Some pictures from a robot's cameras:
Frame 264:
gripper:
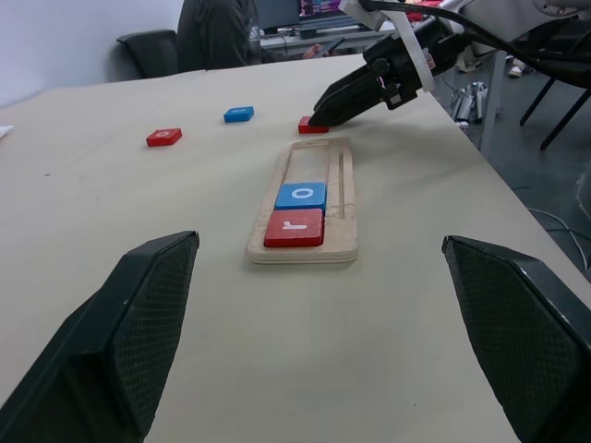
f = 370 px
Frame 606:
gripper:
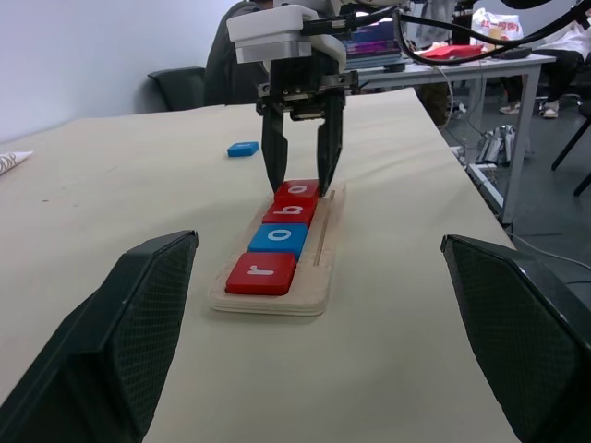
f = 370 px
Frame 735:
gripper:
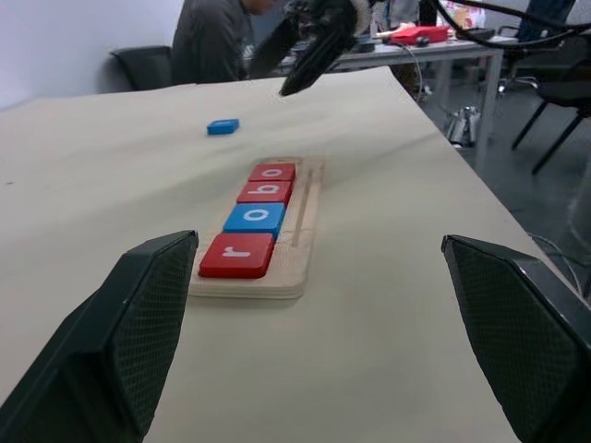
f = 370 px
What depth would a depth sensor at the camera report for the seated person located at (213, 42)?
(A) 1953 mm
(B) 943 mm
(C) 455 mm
(B)

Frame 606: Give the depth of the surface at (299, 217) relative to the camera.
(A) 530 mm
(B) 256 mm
(B)

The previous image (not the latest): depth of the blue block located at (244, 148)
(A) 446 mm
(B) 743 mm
(A)

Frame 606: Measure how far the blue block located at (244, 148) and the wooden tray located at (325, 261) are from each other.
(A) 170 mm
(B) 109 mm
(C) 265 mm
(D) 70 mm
(C)

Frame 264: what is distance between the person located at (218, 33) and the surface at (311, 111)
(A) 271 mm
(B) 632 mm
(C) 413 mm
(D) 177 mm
(B)

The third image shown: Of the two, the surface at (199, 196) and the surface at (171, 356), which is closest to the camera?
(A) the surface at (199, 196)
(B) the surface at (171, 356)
(B)

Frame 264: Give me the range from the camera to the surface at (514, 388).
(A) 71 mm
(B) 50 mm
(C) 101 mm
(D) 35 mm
(A)

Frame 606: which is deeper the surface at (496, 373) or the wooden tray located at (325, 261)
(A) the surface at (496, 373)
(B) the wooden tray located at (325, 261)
(B)

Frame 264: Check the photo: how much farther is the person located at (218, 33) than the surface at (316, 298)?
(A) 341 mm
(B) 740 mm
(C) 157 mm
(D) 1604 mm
(B)

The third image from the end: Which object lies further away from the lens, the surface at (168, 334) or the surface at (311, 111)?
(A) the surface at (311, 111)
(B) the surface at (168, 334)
(A)

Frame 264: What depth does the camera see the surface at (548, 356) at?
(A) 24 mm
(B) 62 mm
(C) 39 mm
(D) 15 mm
(B)

